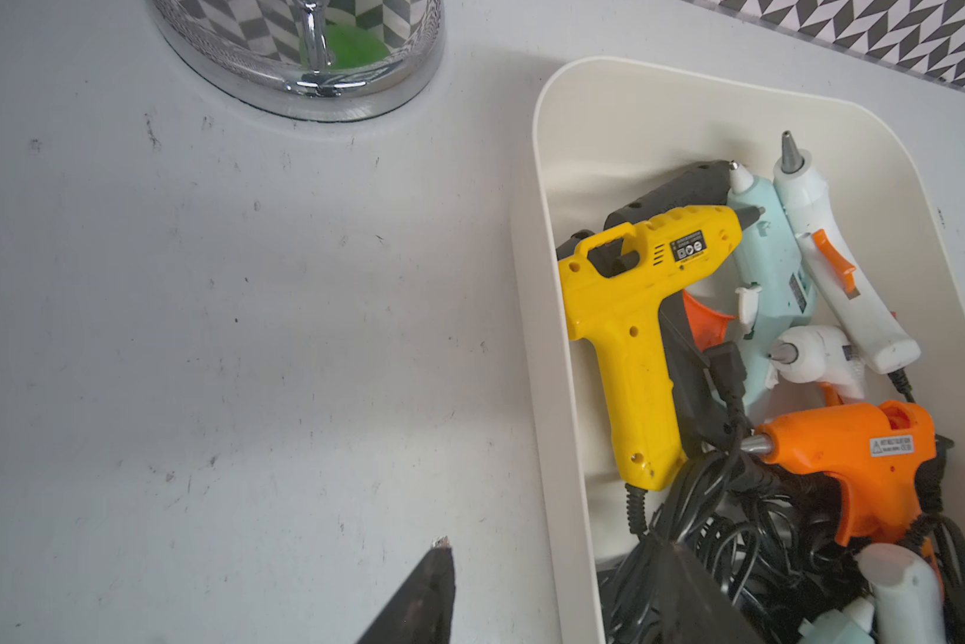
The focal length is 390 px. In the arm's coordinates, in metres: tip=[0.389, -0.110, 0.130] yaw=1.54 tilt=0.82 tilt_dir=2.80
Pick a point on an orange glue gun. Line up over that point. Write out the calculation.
Orange glue gun: pixel (866, 443)
Spot straight below the gripper: (450, 491)
Error right in the image: about 0.209 m
Error up in the image: about 0.020 m
Image right, in the arm's axes = (cos(yaw), sin(yaw)) = (cos(1.54), sin(1.54)) = (0.031, 1.000)
Image up, in the arm's axes = (-sin(yaw), cos(yaw)) = (-1.000, 0.031)
Move = error right * image right + error up * image up = 0.209 * (0.031, 1.000) + 0.020 * (-1.000, 0.031) = (-0.014, 0.210) m
Target = tip + move = (0.389, -0.110) + (-0.014, 0.210) = (0.375, 0.100) m
Distance to move = sqrt((-0.014)^2 + 0.210^2) = 0.210 m
Already lined up (within 0.02 m)? 0.210 >= 0.02, so no
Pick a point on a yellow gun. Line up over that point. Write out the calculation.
Yellow gun: pixel (682, 244)
Spot straight below the gripper: (450, 491)
Error right in the image: about 0.104 m
Error up in the image: about 0.112 m
Image right, in the arm's axes = (cos(yaw), sin(yaw)) = (cos(1.54), sin(1.54)) = (0.031, 1.000)
Image up, in the arm's axes = (-sin(yaw), cos(yaw)) = (-1.000, 0.031)
Move = error right * image right + error up * image up = 0.104 * (0.031, 1.000) + 0.112 * (-1.000, 0.031) = (-0.109, 0.107) m
Target = tip + move = (0.389, -0.110) + (-0.109, 0.107) = (0.280, -0.003) m
Distance to move = sqrt((-0.109)^2 + 0.107^2) = 0.153 m
Already lined up (within 0.02 m)? 0.153 >= 0.02, so no
